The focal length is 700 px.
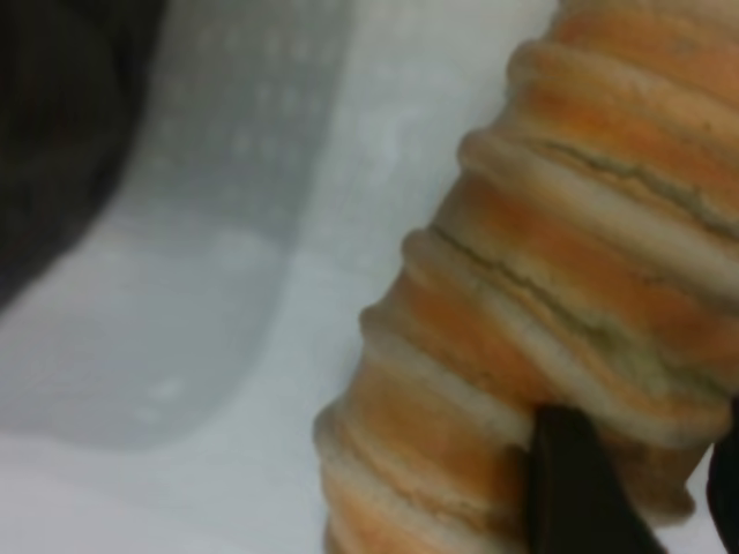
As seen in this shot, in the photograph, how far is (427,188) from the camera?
0.144 m

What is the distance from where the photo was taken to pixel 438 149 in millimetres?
144

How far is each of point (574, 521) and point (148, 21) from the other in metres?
0.124

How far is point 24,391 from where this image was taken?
155 mm

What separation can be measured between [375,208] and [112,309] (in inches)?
2.39

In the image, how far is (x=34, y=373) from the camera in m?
0.154

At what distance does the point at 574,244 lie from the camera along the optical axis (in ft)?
0.341

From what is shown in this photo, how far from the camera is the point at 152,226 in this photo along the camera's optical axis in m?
0.151

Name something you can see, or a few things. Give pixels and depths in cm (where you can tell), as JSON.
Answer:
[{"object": "bread", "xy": [554, 264], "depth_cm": 10.4}, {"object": "basket", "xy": [58, 114]}]

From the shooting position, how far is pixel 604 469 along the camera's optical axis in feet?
0.335

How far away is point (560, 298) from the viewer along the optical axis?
0.103 metres

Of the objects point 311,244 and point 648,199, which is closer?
point 648,199

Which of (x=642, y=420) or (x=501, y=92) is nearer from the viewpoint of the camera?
(x=642, y=420)

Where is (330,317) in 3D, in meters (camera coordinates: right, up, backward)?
(-0.007, -0.007, -0.147)

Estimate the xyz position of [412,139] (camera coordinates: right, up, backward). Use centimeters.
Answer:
(1.0, 3.0, -14.4)

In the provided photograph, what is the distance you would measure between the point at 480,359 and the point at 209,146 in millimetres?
78
